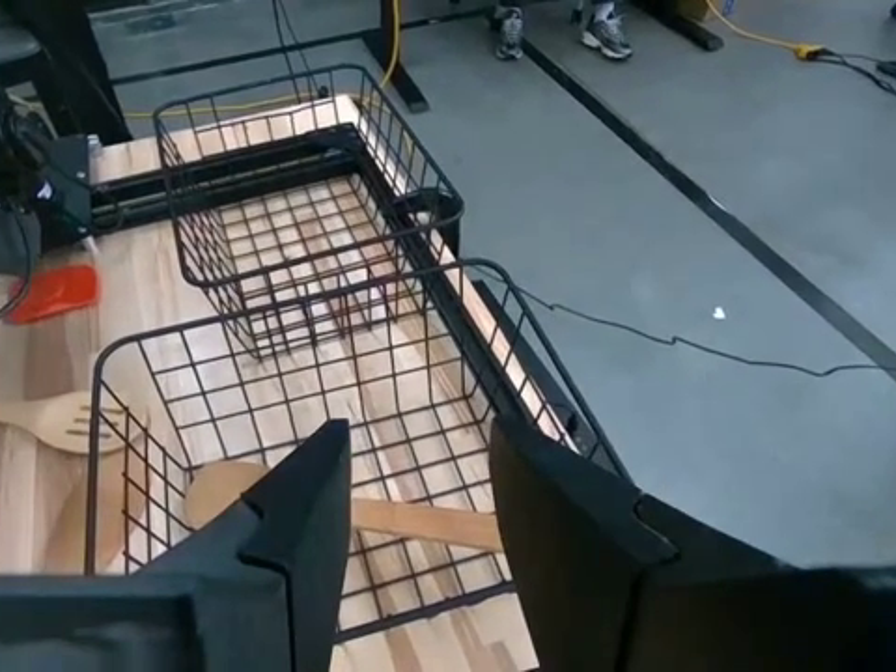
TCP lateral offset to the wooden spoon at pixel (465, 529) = right by 0.046 m
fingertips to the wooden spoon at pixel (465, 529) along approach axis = 0.205 m
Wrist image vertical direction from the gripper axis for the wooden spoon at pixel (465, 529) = down
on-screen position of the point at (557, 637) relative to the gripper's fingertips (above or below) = below
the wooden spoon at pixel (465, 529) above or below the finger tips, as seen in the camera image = below
